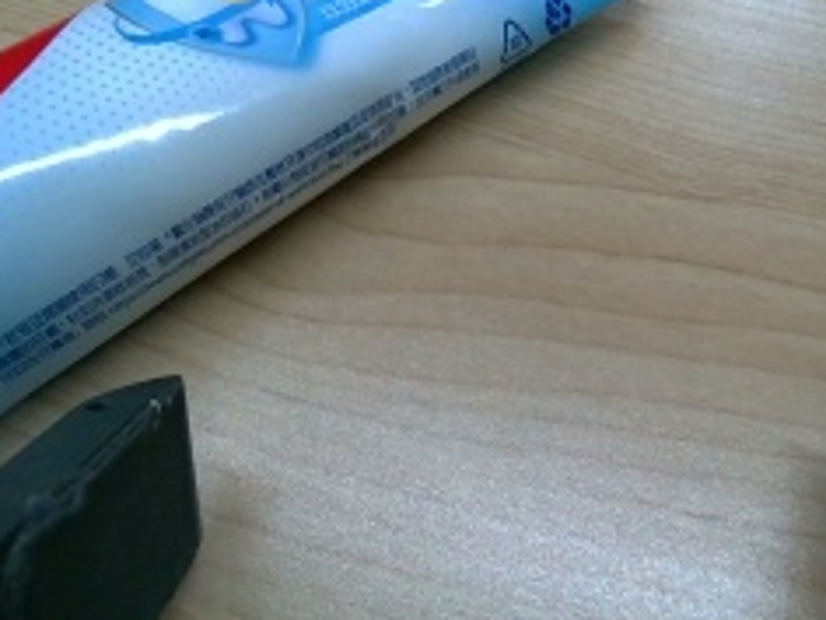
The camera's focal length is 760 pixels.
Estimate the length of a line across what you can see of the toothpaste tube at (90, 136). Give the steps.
Actual size ≈ 3.8 cm
Opposite edges: (25, 39), (187, 280)
Size in pixels = √((187 − 25)² + (280 − 39)²) = 290 px
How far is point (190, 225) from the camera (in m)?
0.10
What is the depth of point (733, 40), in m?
0.14
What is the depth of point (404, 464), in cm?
10.6
